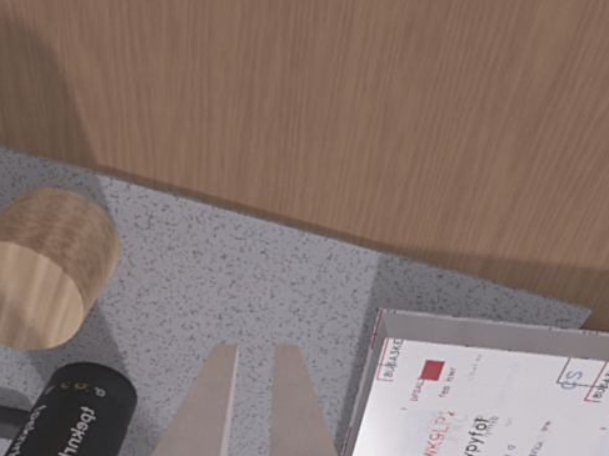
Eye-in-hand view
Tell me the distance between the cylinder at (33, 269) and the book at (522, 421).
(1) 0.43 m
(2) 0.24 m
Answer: (2) 0.24 m
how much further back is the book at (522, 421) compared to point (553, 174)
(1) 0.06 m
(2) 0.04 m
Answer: (2) 0.04 m
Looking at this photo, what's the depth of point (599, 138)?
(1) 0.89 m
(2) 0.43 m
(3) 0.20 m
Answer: (3) 0.20 m
